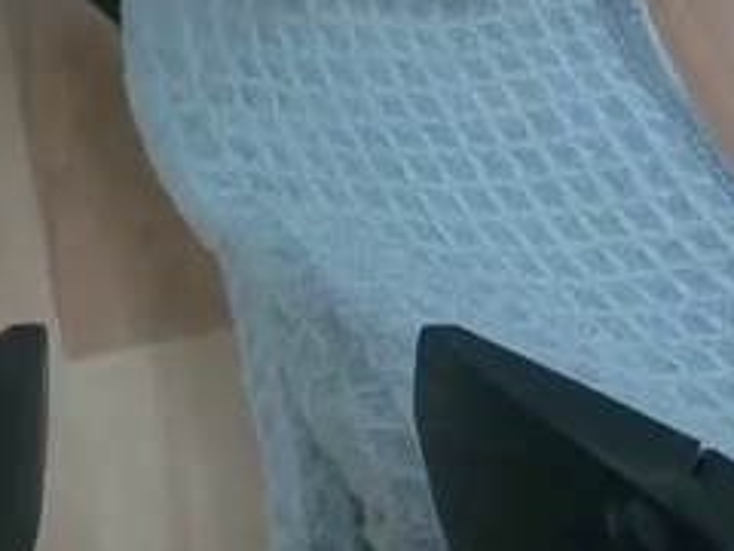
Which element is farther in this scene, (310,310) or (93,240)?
(93,240)

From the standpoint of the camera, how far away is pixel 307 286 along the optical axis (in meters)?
0.165

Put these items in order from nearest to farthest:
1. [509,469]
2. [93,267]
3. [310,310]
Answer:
1. [509,469]
2. [310,310]
3. [93,267]

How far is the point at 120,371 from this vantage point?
0.575 feet

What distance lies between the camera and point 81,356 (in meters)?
0.175

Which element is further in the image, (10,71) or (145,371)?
(10,71)

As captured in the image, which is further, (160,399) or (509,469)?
(160,399)

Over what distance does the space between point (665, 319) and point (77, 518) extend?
0.340 ft

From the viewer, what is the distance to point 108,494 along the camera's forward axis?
166 millimetres

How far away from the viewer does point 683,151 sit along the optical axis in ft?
0.650

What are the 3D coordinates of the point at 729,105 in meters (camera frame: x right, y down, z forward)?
(0.074, -0.037, 0.230)

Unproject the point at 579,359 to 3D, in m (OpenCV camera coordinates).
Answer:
(0.033, 0.013, 0.173)

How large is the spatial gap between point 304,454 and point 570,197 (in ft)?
0.226

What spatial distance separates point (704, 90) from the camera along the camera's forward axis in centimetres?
23.1

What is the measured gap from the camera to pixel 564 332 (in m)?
0.176

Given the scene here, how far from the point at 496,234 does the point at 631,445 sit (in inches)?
4.07

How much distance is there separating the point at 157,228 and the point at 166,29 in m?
0.039

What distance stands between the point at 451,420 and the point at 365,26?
111 mm

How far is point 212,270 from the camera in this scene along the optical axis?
0.188 meters

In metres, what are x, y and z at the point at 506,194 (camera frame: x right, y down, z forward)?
(0.024, -0.015, 0.188)

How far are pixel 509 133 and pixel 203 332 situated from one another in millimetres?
68

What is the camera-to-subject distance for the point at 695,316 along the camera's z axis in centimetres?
18.3

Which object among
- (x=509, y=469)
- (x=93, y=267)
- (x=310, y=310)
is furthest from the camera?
(x=93, y=267)
